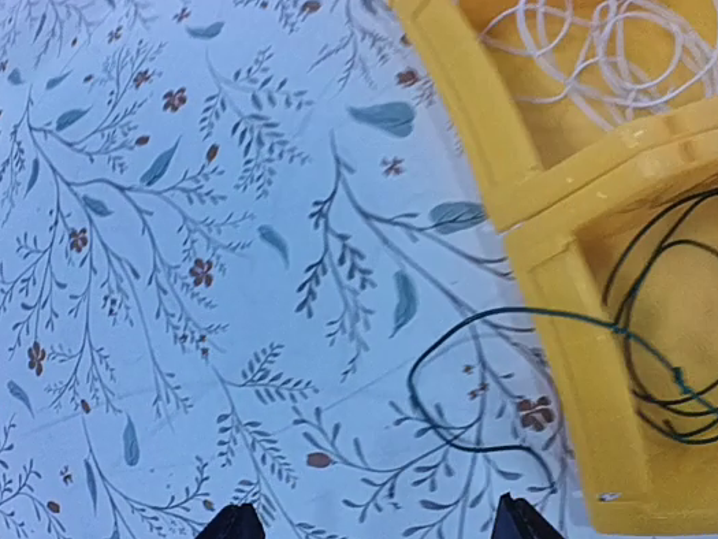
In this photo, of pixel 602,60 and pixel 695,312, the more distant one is pixel 602,60.
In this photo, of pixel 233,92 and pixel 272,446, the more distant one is pixel 233,92.
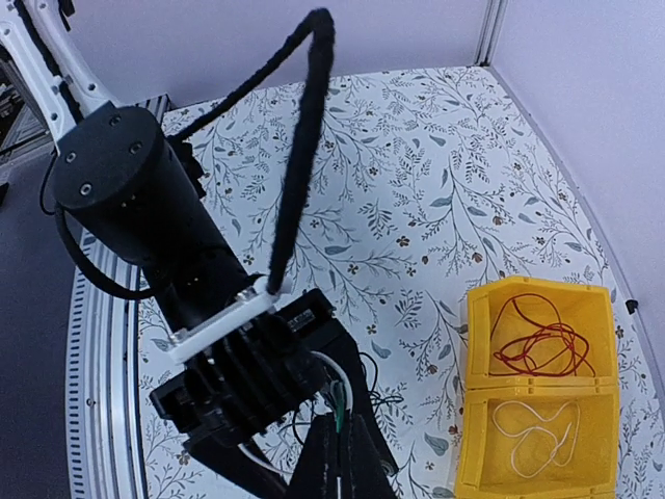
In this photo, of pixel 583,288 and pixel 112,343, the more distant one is pixel 112,343.
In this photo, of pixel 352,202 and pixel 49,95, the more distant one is pixel 352,202.
